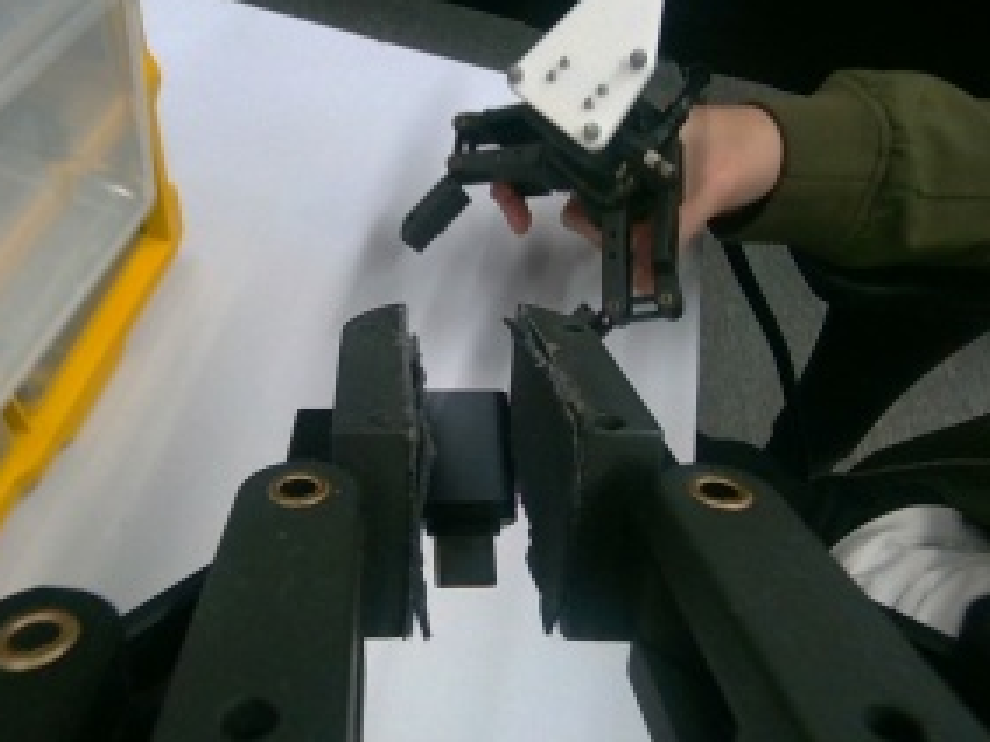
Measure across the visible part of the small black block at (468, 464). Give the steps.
Actual span ~ 2.3 cm
Endpoints: (468, 393), (468, 586)
Apparent span = 586 - 393 = 193 px
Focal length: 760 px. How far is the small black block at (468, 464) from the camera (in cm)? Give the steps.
Depth = focal length * actual span / apparent span = 760 * 2.3 / 193 = 9.1 cm
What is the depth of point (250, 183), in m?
0.470
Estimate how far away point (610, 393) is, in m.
0.081
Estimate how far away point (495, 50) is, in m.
1.477
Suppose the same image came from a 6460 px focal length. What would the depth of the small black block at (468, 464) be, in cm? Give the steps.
Depth = focal length * actual span / apparent span = 6460 * 2.3 / 193 = 77.0 cm
